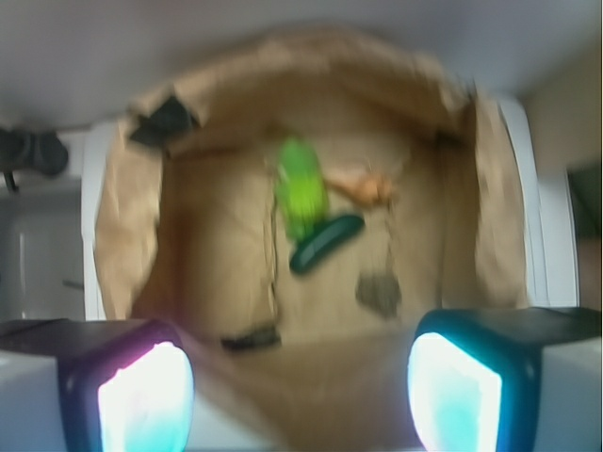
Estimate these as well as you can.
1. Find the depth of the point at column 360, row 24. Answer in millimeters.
Around 180 mm
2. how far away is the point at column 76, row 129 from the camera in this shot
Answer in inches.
Around 11.4 in
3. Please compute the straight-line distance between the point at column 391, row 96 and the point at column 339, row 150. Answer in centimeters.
Around 7.0 cm
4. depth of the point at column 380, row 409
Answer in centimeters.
Around 17.3 cm
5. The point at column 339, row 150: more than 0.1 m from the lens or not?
Yep
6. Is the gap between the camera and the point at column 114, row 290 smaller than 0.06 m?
Nope
